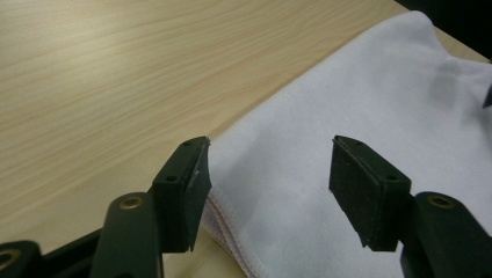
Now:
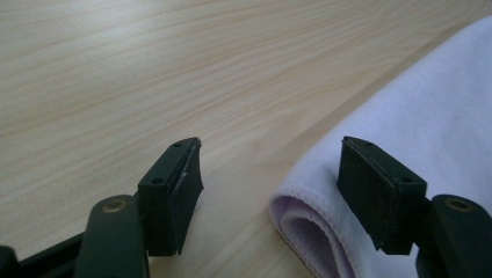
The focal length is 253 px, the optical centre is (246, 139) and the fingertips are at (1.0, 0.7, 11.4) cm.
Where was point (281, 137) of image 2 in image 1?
[194, 135]
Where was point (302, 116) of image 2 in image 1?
[214, 116]
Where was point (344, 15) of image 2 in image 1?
[262, 27]
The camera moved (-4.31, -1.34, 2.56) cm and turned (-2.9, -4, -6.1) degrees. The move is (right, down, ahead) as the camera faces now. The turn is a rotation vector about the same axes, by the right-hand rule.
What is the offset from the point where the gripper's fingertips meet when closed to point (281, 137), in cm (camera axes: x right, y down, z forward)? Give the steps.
In image 1: (194, 135)
Lens distortion: small
Without the rotation = (194, 135) rotated by (2.9, 4, 6.1) degrees = (213, 118)
Parallax in x = 213 − 281 = -68 px
Pixels from centre = 213 − 246 = -33 px
Depth = (focal length × move right − pixels from centre × move ahead) / parallax = (253 × (-4.31) − (-33) × 2.56) / (-68) = (-1090.43 − (-84.48)) / (-68) = -1005.95 / (-68) = 14.8 cm
Right of the camera = (x − centre x) × depth / focal length = (281 − 246) × 14.8 / 253 = 2.0 cm
Down from the camera = (y − centre y) × depth / focal length = (137 − 139) × 14.8 / 253 = -0.1 cm
Offset = (right, down, depth) − fingertips = (2.0, -0.1, 14.8) − (1.0, 0.7, 11.4) = (1.0, -0.8, 3.4) cm
Is that point where the fingertips would close? no
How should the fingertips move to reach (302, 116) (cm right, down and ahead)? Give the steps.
In image 1: (214, 116)
Lens distortion: small
Without the rotation = (214, 116) rotated by (2.9, 4, 6.1) degrees = (235, 101)
Parallax in x = 235 − 302 = -67 px
Pixels from centre = 235 − 246 = -11 px
Depth = (focal length × move right − pixels from centre × move ahead) / parallax = (253 × (-4.31) − (-11) × 2.56) / (-67) = (-1090.43 − (-28.16)) / (-67) = -1062.27 / (-67) = 15.9 cm
Right of the camera = (x − centre x) × depth / focal length = (302 − 246) × 15.9 / 253 = 3.5 cm
Down from the camera = (y − centre y) × depth / focal length = (116 − 139) × 15.9 / 253 = -1.4 cm
Offset = (right, down, depth) − fingertips = (3.5, -1.4, 15.9) − (1.0, 0.7, 11.4) = (2.5, -2.1, 4.5) cm
Is that point where the fingertips would close? no
